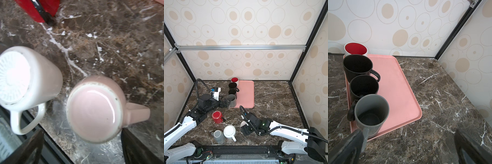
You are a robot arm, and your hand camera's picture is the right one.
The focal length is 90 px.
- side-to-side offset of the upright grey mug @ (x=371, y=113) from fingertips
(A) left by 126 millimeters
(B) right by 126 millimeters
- (A)
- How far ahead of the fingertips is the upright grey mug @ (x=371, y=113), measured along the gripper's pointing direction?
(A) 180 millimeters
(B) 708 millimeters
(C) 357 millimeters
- (A)
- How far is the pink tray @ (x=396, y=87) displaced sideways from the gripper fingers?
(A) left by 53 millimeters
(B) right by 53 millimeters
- (A)
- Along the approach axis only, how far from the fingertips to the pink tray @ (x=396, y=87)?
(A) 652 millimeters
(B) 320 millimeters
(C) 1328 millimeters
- (B)
